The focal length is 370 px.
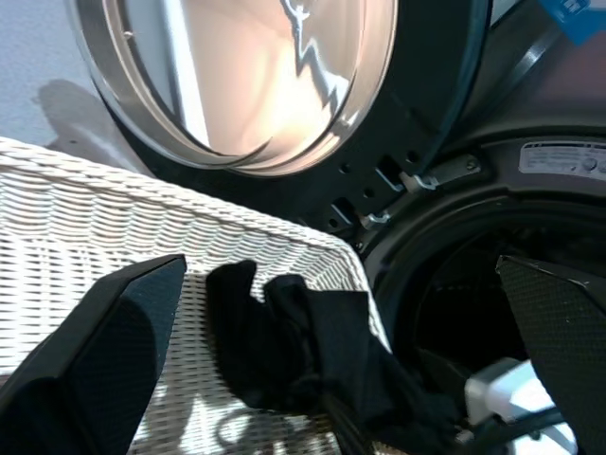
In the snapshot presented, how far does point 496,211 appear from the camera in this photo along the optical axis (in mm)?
300

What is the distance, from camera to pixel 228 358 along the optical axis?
28.6 cm

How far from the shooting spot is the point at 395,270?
377 millimetres

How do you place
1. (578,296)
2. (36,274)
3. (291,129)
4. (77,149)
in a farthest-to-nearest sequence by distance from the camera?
(77,149)
(291,129)
(36,274)
(578,296)

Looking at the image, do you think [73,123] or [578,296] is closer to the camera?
[578,296]

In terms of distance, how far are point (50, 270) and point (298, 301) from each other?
0.600 feet

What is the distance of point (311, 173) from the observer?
353 millimetres

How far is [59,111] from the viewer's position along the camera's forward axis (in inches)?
25.54

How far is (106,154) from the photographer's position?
2.197ft

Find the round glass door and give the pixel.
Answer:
(246,76)

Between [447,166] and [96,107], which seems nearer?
[447,166]

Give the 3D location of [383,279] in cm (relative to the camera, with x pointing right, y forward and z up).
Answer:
(8.6, 38.8, -5.1)

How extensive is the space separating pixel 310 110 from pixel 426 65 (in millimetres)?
93

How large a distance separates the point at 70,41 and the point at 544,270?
90.6 centimetres

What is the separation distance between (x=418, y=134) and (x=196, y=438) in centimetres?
27.5

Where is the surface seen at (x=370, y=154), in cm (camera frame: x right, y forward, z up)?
(6.0, 31.6, 6.4)

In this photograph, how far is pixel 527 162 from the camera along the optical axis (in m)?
0.278

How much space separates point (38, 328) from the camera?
0.697 feet
